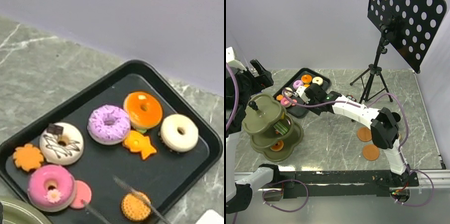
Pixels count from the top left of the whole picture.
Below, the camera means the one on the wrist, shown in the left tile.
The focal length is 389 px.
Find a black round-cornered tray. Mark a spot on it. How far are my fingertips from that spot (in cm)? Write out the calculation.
Where the fingertips would meet: at (114, 213), depth ≈ 14.9 cm
Black round-cornered tray: at (192, 163), depth ≈ 68.8 cm
Ahead = object depth − fingertip depth = 68.8 − 14.9 = 53.9 cm
Right of the fingertips ≈ 11.8 cm
Down from the fingertips ≈ -2.3 cm
Straight-line distance = √(ahead² + right² + down²) = √(53.9² + 11.8² + (-2.3)²) = 55.2 cm
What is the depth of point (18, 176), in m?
0.579
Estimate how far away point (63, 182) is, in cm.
56.1
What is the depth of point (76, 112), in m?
0.652
